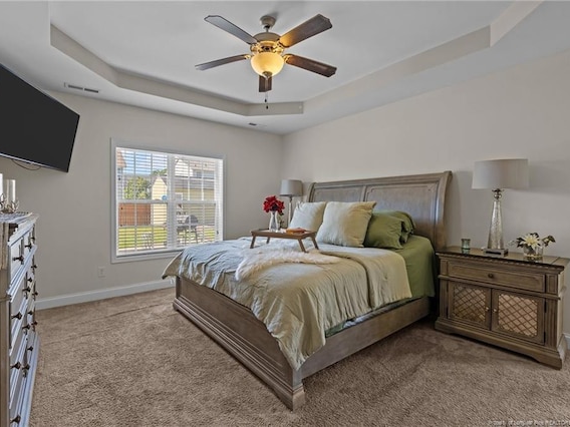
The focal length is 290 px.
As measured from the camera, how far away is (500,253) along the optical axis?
2.68 metres

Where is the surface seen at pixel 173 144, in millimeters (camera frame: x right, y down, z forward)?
(-1669, -1022, 4314)

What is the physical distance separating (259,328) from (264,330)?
0.21 ft

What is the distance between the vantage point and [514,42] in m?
2.47

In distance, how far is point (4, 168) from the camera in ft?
10.1

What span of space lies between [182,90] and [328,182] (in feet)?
8.10

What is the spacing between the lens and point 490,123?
3.09 meters

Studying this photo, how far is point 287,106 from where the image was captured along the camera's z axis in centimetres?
433

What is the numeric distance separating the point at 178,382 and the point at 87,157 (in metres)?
3.03

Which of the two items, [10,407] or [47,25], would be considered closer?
[10,407]

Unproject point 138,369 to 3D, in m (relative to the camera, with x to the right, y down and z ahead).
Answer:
(-1.10, 1.17, 2.17)

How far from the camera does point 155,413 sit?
5.67ft

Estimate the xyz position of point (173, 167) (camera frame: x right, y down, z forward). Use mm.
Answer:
(-1725, -702, 4461)

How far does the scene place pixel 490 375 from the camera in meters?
2.18

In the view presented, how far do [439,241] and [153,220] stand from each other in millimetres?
3802

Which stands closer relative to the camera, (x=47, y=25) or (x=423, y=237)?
(x=47, y=25)

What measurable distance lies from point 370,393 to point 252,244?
1593mm

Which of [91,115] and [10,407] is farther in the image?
[91,115]

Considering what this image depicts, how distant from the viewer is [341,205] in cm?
347

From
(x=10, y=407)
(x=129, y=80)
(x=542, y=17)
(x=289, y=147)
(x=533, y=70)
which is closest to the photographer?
(x=10, y=407)

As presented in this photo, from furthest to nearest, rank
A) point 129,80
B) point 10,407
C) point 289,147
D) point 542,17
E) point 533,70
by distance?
1. point 289,147
2. point 129,80
3. point 533,70
4. point 542,17
5. point 10,407

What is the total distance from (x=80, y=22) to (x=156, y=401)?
2935 mm

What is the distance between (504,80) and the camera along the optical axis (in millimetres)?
2985
